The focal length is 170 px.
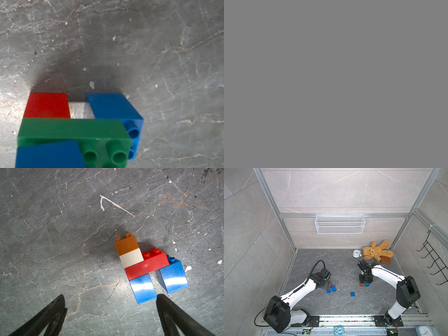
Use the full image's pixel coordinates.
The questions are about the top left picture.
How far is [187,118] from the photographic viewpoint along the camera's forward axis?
18.6 centimetres

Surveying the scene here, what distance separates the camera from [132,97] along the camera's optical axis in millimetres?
162

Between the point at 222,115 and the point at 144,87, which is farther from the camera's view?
the point at 222,115

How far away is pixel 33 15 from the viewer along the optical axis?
4.48 inches

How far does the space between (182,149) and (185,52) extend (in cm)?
9.3

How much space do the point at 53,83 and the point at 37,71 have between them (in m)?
0.017

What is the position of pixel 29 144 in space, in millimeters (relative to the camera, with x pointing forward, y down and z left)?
(81, 30, 42)

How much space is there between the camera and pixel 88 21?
128mm

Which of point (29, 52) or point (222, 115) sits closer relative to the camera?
point (29, 52)

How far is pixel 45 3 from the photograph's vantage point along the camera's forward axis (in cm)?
11.4

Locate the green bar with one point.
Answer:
[73, 129]

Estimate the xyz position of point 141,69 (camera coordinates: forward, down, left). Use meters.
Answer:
(0.155, -0.011, -0.021)

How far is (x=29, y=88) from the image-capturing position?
0.130m

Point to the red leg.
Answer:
(47, 105)

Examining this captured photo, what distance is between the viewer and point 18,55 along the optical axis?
0.119 metres

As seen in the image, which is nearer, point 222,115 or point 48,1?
point 48,1

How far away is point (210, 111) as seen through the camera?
0.621 feet

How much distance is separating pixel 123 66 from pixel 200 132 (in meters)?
0.102

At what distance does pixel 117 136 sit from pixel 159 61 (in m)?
0.080
